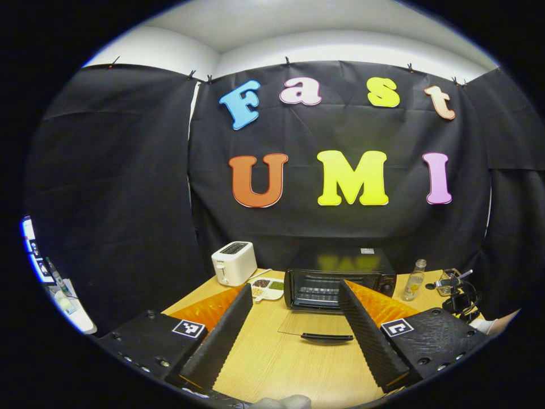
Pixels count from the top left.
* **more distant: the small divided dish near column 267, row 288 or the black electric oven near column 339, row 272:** The small divided dish
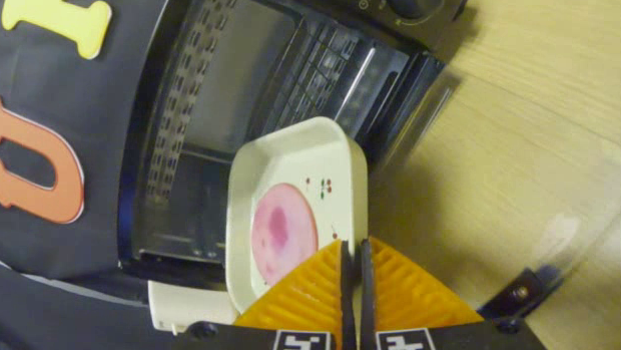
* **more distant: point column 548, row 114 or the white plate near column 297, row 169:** The white plate near column 297, row 169
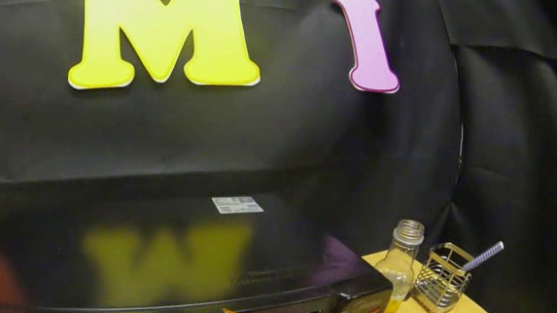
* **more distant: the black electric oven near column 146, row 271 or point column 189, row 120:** Point column 189, row 120
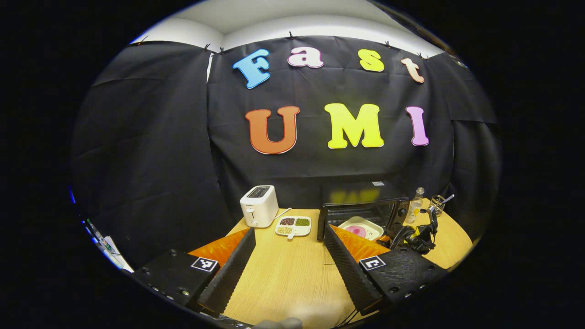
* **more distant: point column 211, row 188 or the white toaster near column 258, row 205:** Point column 211, row 188
